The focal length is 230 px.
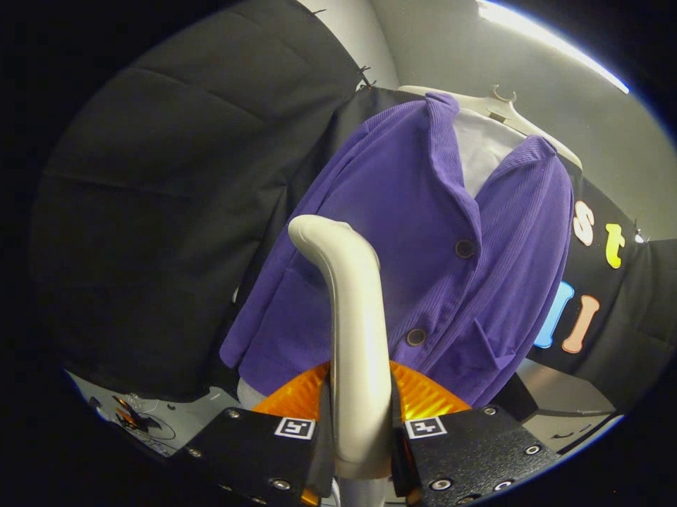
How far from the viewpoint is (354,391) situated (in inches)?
3.54

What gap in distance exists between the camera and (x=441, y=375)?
0.213m

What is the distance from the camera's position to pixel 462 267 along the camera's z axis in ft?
0.727

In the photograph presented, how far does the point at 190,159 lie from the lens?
0.560 metres

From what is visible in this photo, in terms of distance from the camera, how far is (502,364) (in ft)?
0.634

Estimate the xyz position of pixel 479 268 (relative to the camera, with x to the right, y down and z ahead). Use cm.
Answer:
(15.1, 1.8, 21.6)

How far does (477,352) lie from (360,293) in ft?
0.610

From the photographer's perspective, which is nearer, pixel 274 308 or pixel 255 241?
pixel 274 308

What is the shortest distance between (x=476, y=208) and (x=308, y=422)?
0.823 ft

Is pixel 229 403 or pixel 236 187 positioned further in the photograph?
pixel 229 403

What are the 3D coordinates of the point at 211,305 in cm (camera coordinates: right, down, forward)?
(-49.6, 22.3, 77.5)

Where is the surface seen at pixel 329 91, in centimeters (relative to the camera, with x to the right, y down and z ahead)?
(-7.4, -96.4, 90.5)

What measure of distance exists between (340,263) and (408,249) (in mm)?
130

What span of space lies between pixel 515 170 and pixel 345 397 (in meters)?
0.333

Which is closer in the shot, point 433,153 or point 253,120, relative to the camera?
point 433,153

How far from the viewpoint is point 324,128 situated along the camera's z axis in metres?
0.979

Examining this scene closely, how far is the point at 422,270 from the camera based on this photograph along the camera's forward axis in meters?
0.239

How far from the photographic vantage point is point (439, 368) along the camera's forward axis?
0.214 m

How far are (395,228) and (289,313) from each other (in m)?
0.174

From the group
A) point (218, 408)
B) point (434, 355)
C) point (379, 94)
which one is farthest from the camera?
point (379, 94)

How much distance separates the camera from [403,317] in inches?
9.17

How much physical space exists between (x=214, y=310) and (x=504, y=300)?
3.013 ft

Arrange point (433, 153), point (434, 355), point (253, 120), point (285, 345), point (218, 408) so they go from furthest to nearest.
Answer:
point (218, 408) > point (253, 120) > point (285, 345) > point (433, 153) > point (434, 355)
